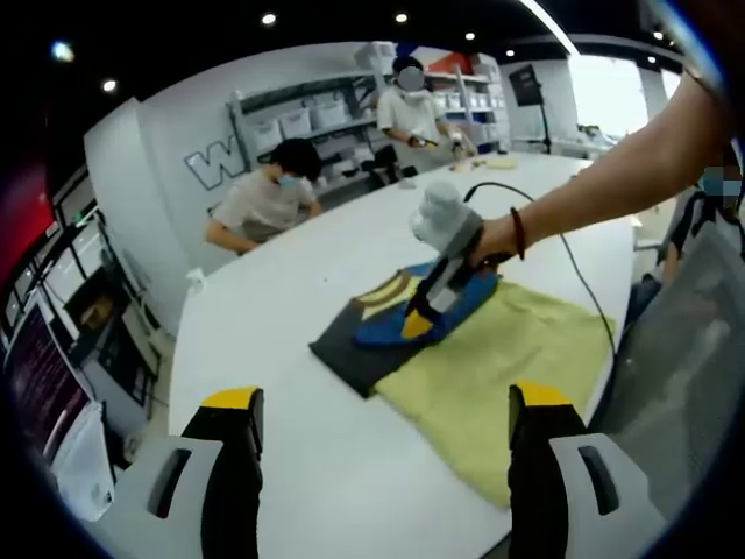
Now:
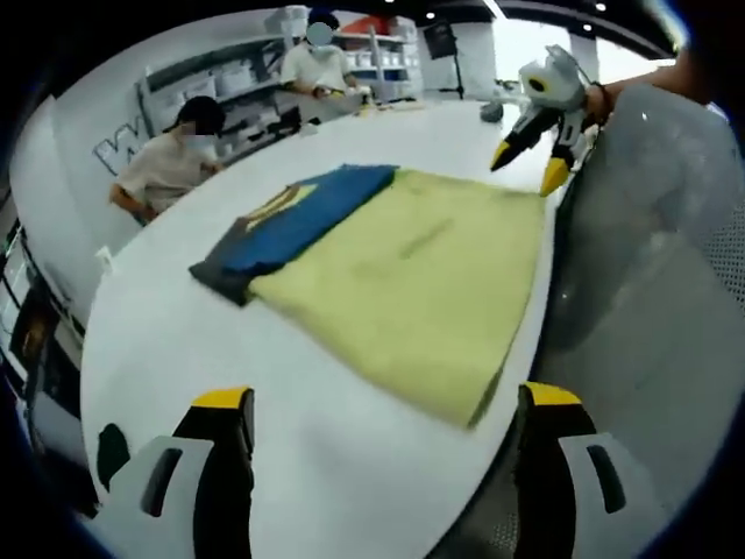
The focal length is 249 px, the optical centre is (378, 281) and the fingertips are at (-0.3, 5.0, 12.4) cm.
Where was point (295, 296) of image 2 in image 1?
[412, 403]
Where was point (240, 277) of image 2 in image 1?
[361, 369]
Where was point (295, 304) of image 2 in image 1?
[414, 412]
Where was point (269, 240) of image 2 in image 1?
[385, 335]
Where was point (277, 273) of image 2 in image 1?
[395, 374]
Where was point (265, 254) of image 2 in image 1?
[382, 350]
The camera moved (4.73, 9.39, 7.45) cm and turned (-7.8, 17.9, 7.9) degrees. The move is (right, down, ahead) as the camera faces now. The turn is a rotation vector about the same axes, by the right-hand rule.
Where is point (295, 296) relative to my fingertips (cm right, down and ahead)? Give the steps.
Match in image 1: (412, 403)
Lens distortion: too large to triangulate
Depth ≈ 21.8 cm
Right of the camera ≈ -7.6 cm
Down from the camera ≈ 1.4 cm
Offset = (right, down, depth) - fingertips = (-7.6, 1.4, 21.8) - (-0.3, 5.0, 12.4) = (-7.3, -3.6, 9.4) cm
Between the fingers? no
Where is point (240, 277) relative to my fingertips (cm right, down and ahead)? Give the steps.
Match in image 1: (361, 369)
Lens distortion: too large to triangulate
Depth ≈ 24.9 cm
Right of the camera ≈ -15.5 cm
Down from the camera ≈ -0.4 cm
Offset = (right, down, depth) - fingertips = (-15.5, -0.4, 24.9) - (-0.3, 5.0, 12.4) = (-15.2, -5.4, 12.5) cm
Between the fingers? no
